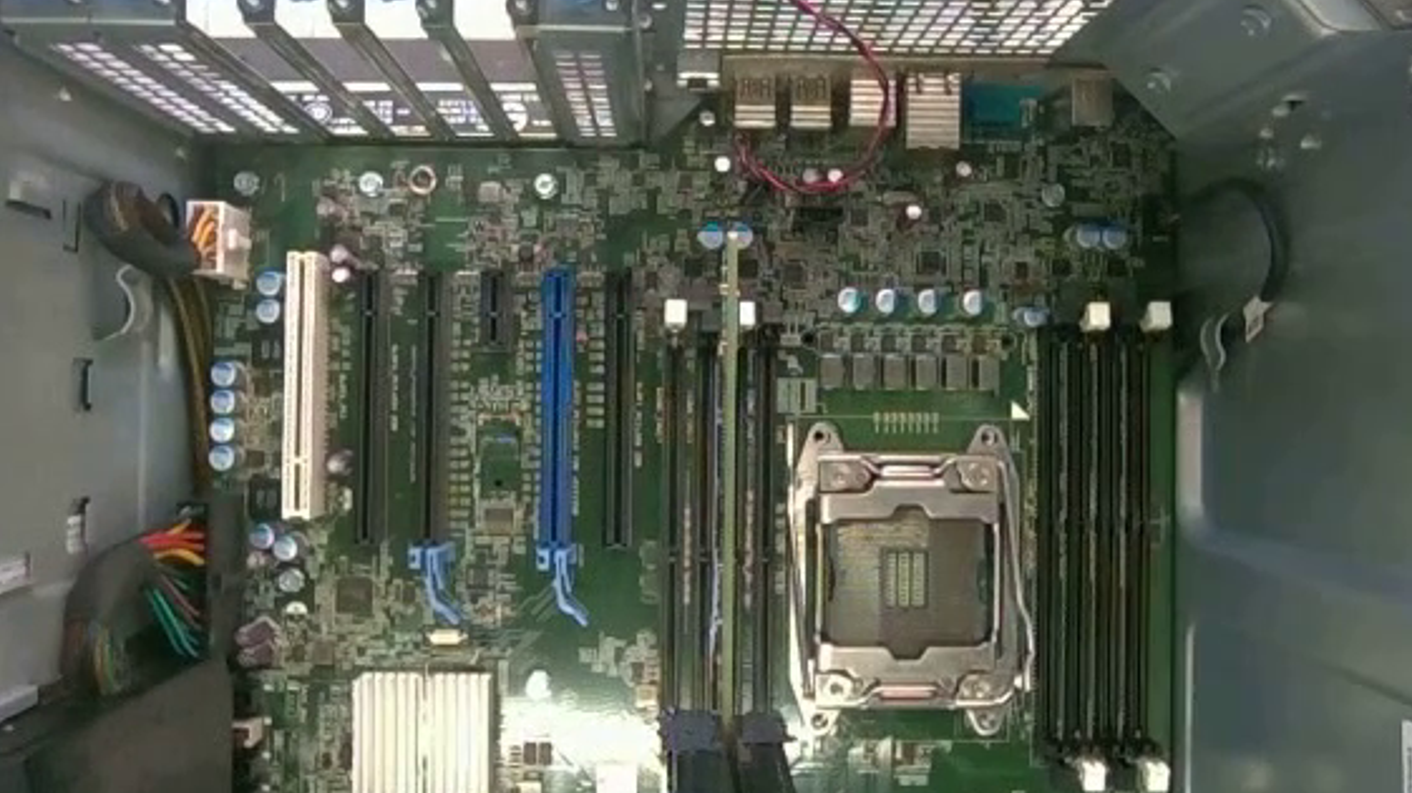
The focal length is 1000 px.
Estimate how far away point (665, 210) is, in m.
0.332
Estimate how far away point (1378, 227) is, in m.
0.241
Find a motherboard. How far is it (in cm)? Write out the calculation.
Location: (612, 439)
Edges: (249, 503), (1167, 479)
Size in pixels = sqrt((1167 - 249)^2 + (503 - 479)^2) = 918 px
Real size: about 30.5 cm
Depth = focal length * real size / size in pixels = 1000 * 30.5 / 918 = 33.2 cm
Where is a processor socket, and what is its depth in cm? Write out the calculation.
Location: (909, 575)
Edges: (911, 454), (911, 706)
Size in pixels = 706 - 454 = 252 px
Real size: about 8.3 cm
Depth = focal length * real size / size in pixels = 1000 * 8.3 / 252 = 32.9 cm
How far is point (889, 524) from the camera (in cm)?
32.7
